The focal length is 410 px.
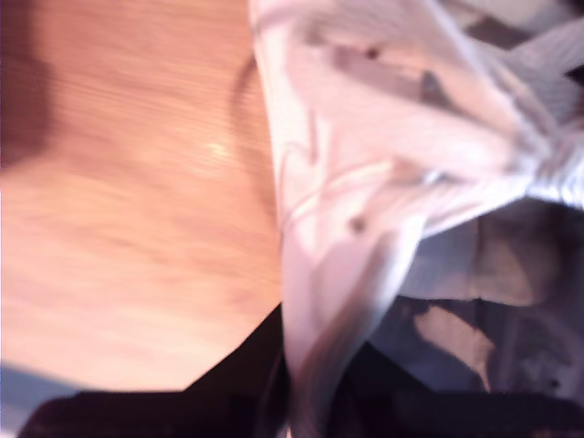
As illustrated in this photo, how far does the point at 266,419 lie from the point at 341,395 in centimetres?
1.6

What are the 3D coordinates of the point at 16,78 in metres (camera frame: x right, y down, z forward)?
(-0.127, -0.063, 0.188)

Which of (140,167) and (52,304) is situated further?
(52,304)

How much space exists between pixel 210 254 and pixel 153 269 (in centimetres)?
3.3

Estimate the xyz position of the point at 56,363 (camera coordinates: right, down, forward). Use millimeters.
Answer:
(-143, 86, 248)

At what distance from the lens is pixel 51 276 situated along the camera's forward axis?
0.741ft

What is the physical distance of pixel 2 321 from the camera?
0.797ft

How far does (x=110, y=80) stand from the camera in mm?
182

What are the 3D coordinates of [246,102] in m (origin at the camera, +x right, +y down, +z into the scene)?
(-0.022, -0.050, 0.177)

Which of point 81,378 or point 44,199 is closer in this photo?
point 44,199

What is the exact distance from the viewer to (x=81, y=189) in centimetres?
20.4

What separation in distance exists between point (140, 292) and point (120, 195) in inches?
2.12

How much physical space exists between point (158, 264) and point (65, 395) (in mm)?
118

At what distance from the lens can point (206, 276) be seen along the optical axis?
0.694 feet

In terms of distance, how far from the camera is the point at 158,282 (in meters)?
0.217

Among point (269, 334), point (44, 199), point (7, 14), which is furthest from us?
point (44, 199)

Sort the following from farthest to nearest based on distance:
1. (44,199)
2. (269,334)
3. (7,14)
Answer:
(44,199) → (7,14) → (269,334)

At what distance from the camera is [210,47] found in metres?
0.171

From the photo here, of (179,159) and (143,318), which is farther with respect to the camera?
(143,318)

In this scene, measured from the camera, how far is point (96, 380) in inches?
9.75

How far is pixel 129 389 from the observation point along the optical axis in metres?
0.246

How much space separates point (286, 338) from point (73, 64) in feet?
0.518

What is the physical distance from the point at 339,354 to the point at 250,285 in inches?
4.90
